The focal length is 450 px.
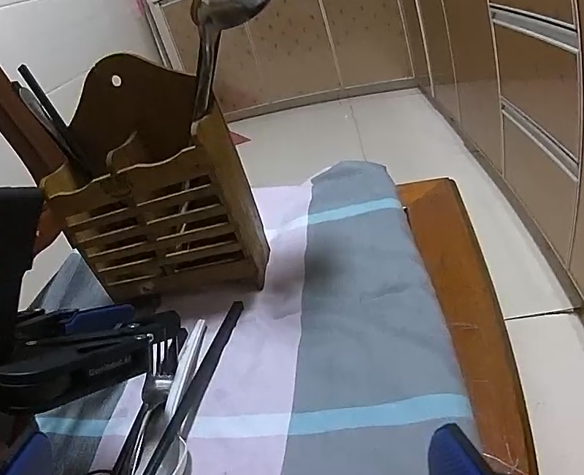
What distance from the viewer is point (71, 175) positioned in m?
0.352

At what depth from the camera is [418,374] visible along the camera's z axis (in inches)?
9.26

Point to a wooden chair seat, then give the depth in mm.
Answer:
(463, 281), 304 mm

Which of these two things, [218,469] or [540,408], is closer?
[218,469]

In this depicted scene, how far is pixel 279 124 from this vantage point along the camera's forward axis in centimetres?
212.2

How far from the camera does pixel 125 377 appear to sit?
207 millimetres

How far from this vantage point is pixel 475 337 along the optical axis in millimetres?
258

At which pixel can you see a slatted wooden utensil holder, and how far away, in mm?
(164, 223), 326 mm

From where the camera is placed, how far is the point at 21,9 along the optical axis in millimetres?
995

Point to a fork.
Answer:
[155,384]

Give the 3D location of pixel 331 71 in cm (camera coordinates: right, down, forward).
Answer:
(21.3, -84.6, 217.6)

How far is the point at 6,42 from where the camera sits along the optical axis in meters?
0.930

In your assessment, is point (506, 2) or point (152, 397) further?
point (506, 2)

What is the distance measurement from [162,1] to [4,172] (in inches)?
59.90

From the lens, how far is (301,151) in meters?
1.760

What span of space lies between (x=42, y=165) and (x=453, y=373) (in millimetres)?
448

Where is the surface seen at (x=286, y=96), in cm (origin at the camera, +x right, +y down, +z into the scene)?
(-1.7, -73.5, 227.1)

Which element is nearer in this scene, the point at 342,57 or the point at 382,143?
the point at 382,143

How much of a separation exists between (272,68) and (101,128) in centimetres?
199.4

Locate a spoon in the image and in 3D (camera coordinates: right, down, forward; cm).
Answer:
(168,471), at (-6.8, 12.9, 21.9)

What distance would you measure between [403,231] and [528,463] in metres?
0.206
